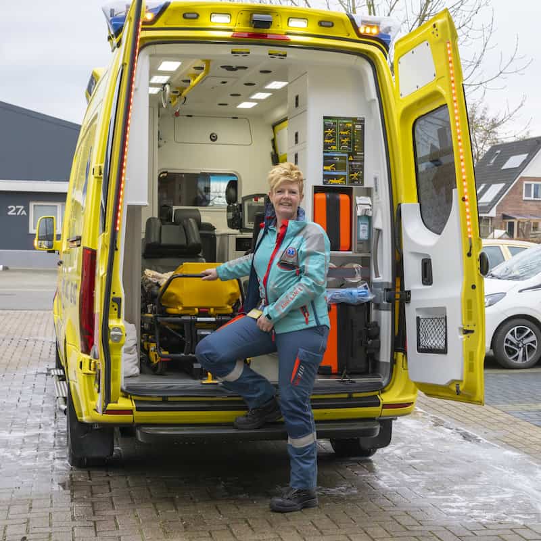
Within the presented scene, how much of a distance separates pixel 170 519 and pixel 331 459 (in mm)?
1870

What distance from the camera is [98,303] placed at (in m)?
5.13

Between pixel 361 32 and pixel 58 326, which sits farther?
pixel 58 326

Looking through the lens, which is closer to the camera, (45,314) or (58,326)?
(58,326)

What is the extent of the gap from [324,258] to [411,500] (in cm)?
160

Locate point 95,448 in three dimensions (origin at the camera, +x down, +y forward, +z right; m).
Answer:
(1.11, 5.96, -1.09)

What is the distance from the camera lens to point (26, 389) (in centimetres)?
950

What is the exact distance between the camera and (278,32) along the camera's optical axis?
18.7 feet

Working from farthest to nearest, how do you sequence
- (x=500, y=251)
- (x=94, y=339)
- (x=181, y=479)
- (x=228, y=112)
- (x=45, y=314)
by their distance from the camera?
(x=45, y=314) → (x=500, y=251) → (x=228, y=112) → (x=181, y=479) → (x=94, y=339)

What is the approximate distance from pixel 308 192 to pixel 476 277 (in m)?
1.60

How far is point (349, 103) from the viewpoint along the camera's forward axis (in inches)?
246

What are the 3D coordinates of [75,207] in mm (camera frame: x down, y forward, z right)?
(-457, 6895, -1411)

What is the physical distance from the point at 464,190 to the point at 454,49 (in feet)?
2.48

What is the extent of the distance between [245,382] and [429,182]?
1.60m

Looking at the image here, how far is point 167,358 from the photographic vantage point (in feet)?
20.4

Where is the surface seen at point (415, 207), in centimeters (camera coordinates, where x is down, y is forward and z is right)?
(-38, 580, 88)

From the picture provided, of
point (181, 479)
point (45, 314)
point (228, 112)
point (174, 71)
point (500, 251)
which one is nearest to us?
point (181, 479)

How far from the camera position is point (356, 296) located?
610cm

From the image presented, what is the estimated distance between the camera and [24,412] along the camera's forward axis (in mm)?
8344

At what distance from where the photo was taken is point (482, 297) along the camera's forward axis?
5.20 m

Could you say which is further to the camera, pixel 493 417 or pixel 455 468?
pixel 493 417

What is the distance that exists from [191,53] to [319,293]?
177 centimetres

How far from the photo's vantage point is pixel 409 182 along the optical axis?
19.1 feet
